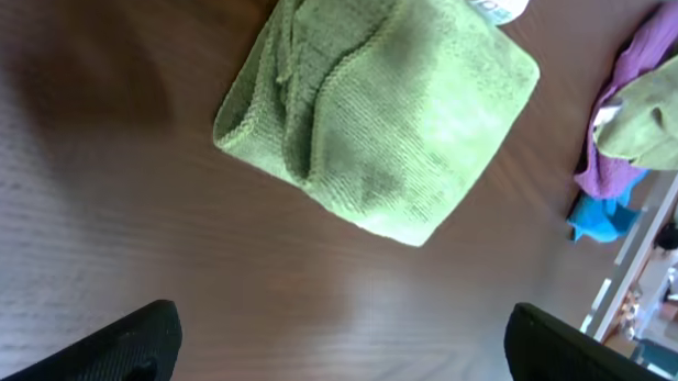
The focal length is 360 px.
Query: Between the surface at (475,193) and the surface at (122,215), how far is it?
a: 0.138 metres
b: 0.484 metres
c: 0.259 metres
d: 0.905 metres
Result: c
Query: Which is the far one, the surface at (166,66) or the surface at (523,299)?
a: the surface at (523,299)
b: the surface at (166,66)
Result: a
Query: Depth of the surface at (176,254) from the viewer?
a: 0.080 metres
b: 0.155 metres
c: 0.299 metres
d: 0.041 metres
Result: b
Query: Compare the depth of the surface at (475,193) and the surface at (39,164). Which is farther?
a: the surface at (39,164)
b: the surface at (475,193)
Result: b
